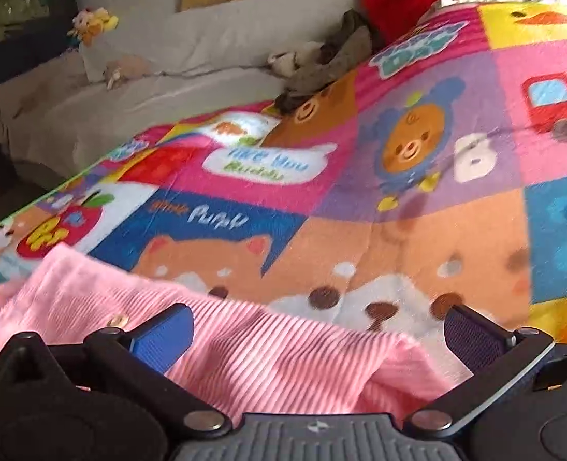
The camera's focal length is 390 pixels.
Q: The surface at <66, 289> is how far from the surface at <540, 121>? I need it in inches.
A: 15.3in
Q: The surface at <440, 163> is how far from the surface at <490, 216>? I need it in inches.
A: 3.4in
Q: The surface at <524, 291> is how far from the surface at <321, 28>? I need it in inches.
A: 45.7in
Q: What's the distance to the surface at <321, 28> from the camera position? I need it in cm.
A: 112.3cm
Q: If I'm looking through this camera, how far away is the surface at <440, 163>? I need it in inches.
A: 12.3in
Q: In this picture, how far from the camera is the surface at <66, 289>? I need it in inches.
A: 9.7in
